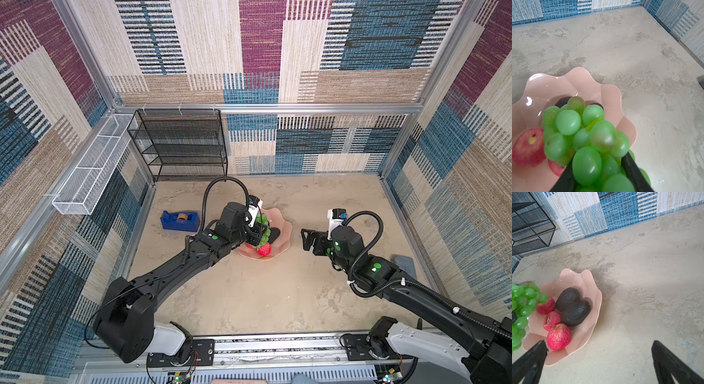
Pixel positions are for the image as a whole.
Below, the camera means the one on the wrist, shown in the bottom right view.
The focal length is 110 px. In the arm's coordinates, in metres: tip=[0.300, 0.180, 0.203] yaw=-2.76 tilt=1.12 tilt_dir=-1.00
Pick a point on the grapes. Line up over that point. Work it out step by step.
Grapes: pixel (513, 305)
Where the gripper would land: (630, 359)
Error right in the image ≈ -0.161 m
Error up in the image ≈ 0.073 m
Image right, in the arm's axes = (cos(yaw), sin(yaw)) = (cos(-2.76), sin(-2.76)) = (-0.928, -0.372)
Image up, in the arm's axes = (-sin(yaw), cos(yaw)) = (0.372, -0.928)
Move = error right × image right + error up × image up = -0.161 × (-0.928, -0.372) + 0.073 × (0.372, -0.928) = (0.177, -0.008) m
Target = tip + move = (0.300, 0.180) + (0.177, -0.008) = (0.477, 0.172) m
Length of the move = √(0.177² + (-0.008)²) = 0.177 m
Already lined up (within 0.02 m)? 0.177 ≥ 0.02, so no
